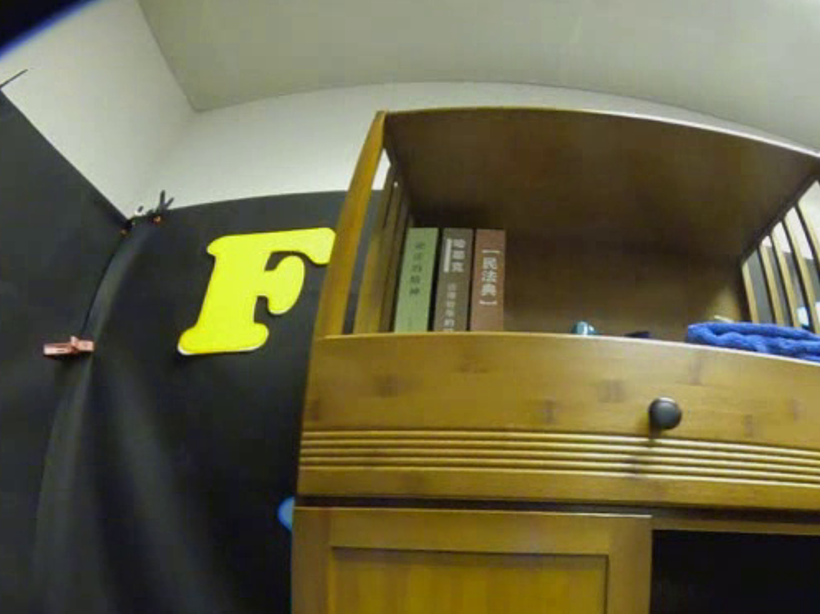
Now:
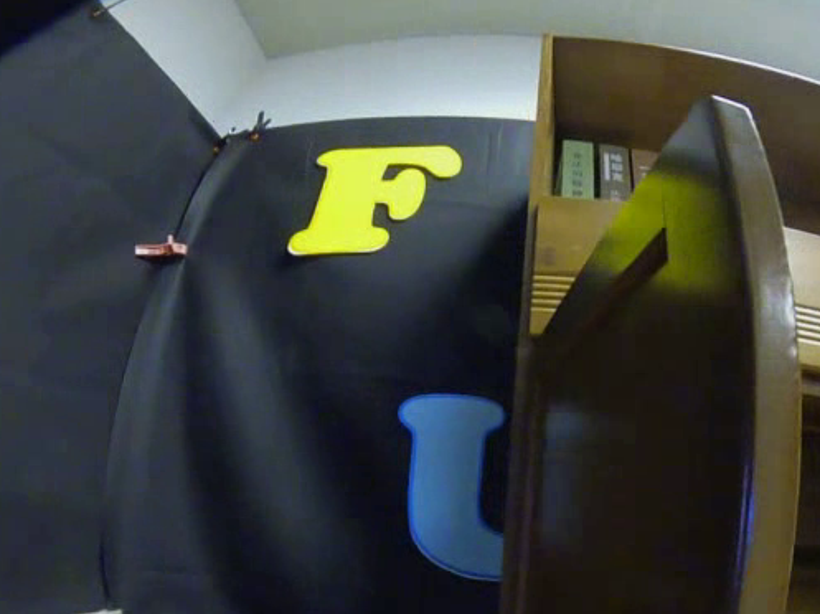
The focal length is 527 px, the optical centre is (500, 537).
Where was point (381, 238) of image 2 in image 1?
[261, 335]
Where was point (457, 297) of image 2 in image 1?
hidden
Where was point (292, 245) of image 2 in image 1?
[182, 344]
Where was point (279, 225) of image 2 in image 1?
[173, 320]
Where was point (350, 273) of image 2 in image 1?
[234, 370]
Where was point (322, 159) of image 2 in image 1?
[212, 247]
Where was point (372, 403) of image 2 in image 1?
[255, 502]
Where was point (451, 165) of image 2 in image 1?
[327, 251]
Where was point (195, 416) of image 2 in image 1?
[106, 512]
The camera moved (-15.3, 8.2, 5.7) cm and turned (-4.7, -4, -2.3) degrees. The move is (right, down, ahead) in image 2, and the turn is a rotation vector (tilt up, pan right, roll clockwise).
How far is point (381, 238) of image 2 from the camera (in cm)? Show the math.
In image 1: (261, 335)
Lens distortion: too large to triangulate
Depth ~ 75.8 cm
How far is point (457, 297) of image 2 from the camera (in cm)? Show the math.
In image 1: hidden, so can't triangulate
Depth ~ 77.0 cm
